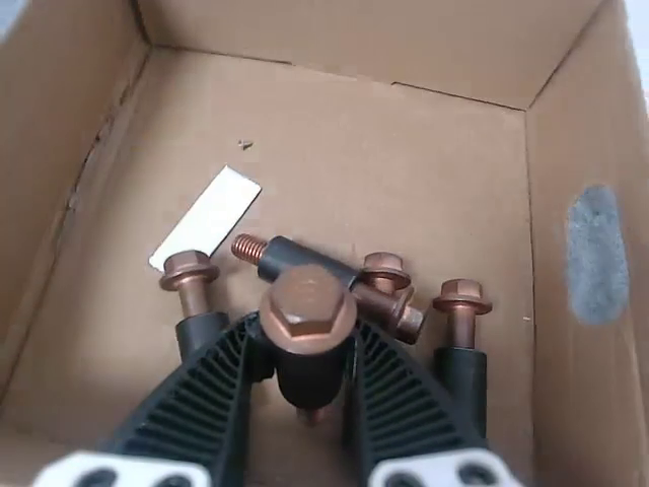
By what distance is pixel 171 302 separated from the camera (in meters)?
0.17

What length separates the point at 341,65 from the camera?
212 mm

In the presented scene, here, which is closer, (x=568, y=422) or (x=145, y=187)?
(x=568, y=422)

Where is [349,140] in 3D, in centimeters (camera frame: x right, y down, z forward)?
(1.3, -4.4, 20.7)

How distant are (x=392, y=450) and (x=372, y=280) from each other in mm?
90

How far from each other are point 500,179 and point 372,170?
59 millimetres

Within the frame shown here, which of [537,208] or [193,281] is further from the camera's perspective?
[537,208]

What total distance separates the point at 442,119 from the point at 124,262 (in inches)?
6.03

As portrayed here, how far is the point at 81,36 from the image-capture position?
6.05 inches

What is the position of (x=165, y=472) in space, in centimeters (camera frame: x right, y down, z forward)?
(-2.5, 3.7, 7.4)

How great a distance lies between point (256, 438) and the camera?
0.15 meters

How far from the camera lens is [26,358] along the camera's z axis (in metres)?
0.16

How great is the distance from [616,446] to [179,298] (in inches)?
5.69

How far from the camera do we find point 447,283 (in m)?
0.18

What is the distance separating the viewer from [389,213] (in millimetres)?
197

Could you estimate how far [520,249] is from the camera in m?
0.20

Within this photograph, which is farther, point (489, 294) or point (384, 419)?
point (489, 294)

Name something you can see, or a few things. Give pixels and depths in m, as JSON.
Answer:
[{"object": "white slip", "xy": [208, 222], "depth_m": 0.184}, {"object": "cardboard box", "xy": [355, 42], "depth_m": 0.200}]
